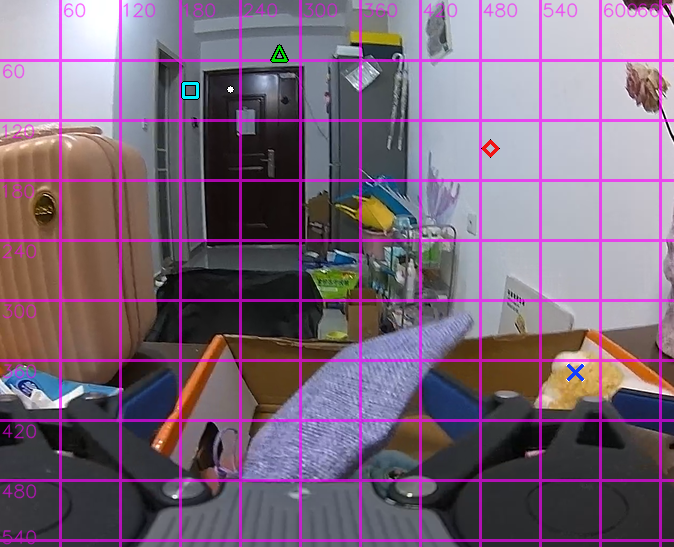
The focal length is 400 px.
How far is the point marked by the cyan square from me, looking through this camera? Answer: 3.7 m
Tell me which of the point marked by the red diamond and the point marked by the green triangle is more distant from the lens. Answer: the point marked by the green triangle
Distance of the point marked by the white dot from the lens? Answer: 4.1 m
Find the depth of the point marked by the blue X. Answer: 0.2 m
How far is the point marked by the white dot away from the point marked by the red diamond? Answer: 3.6 m
